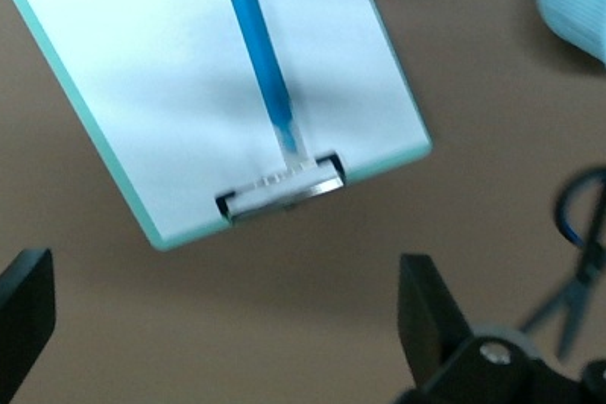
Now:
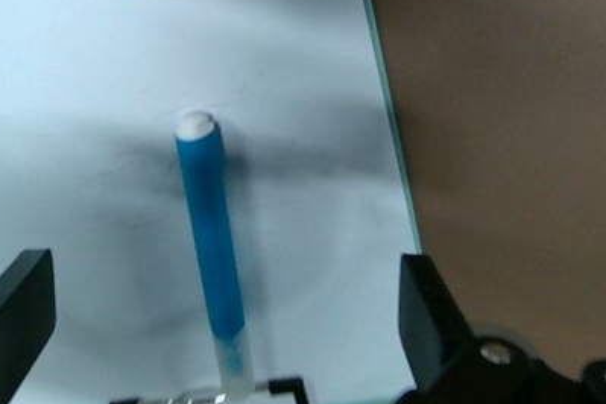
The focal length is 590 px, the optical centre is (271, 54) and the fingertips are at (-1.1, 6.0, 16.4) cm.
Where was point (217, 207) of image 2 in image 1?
[263, 36]
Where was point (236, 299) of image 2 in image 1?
[284, 95]
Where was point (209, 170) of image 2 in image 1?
[253, 15]
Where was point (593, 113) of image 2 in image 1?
out of view
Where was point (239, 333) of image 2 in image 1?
[290, 122]
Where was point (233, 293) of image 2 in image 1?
[281, 91]
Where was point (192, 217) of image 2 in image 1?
[248, 49]
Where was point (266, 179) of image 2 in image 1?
[290, 18]
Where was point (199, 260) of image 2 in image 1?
[257, 74]
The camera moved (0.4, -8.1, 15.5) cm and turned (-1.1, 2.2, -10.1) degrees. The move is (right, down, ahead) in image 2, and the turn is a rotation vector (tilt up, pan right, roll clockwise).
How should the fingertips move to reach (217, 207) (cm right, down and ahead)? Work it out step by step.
Same point in image 1: (263, 36)
Lens distortion: small
With the camera's turn undone = (263, 36) rotated by (1.1, -2.2, 10.1) degrees = (245, 22)
Parallax in y = 22 − 207 = -185 px
Pixels from centre = 22 − 54 = -32 px
Depth = (focal length × move down − pixels from centre × move ahead) ÷ parallax = (590 × (-8.1) − (-32) × 15.5) ÷ (-185) = (-4779 − (-496)) ÷ (-185) = -4283 ÷ (-185) = 23.2 cm
Right of the camera = (x − centre x) × depth ÷ focal length = (217 − 271) × 23.2 ÷ 590 = -2.1 cm
Down from the camera = (y − centre y) × depth ÷ focal length = (207 − 54) × 23.2 ÷ 590 = 6.0 cm
Offset = (right, down, depth) − fingertips = (-2.1, 6.0, 23.2) − (-1.1, 6.0, 16.4) = (-1.0, 0.0, 6.8) cm
Would closing now pinch that exact spot? no
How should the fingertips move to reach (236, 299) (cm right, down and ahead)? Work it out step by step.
Same point in image 1: (284, 95)
Lens distortion: small
With the camera's turn undone = (284, 95) rotated by (1.1, -2.2, 10.1) degrees = (255, 83)
Parallax in y = 83 − 299 = -216 px
Pixels from centre = 83 − 54 = 29 px
Depth = (focal length × move down − pixels from centre × move ahead) ÷ parallax = (590 × (-8.1) − 29 × 15.5) ÷ (-216) = (-4779 − 449.5) ÷ (-216) = -5228.5 ÷ (-216) = 24.2 cm
Right of the camera = (x − centre x) × depth ÷ focal length = (236 − 271) × 24.2 ÷ 590 = -1.4 cm
Down from the camera = (y − centre y) × depth ÷ focal length = (299 − 54) × 24.2 ÷ 590 = 10.0 cm
Offset = (right, down, depth) − fingertips = (-1.4, 10.0, 24.2) − (-1.1, 6.0, 16.4) = (-0.3, 4.0, 7.8) cm
Would closing now pinch that exact spot? no
